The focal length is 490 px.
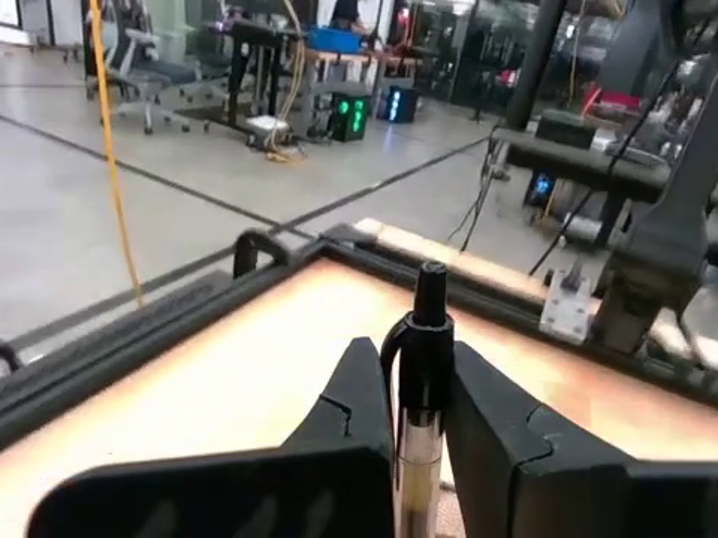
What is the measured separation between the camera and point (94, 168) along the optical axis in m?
2.995

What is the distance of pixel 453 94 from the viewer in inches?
205.15

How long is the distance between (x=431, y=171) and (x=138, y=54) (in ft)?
8.281

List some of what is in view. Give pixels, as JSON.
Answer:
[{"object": "pen", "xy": [421, 392]}]

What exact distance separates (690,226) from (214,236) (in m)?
2.286

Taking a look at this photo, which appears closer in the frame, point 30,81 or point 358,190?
point 358,190

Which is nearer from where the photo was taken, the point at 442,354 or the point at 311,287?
the point at 442,354

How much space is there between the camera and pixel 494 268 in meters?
0.679

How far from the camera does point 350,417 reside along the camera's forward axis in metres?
0.070

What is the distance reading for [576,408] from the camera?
0.435 metres

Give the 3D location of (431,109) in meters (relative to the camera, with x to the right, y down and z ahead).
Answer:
(0.833, -1.819, 5.525)

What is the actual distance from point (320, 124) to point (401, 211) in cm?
170.9

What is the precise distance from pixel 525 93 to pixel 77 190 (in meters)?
2.522

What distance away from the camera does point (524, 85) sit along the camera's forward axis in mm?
958

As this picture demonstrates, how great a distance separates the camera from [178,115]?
3.987 m

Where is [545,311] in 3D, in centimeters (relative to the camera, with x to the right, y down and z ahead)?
(21.6, 5.0, 55.2)

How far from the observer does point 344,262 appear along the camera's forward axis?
1.995 ft
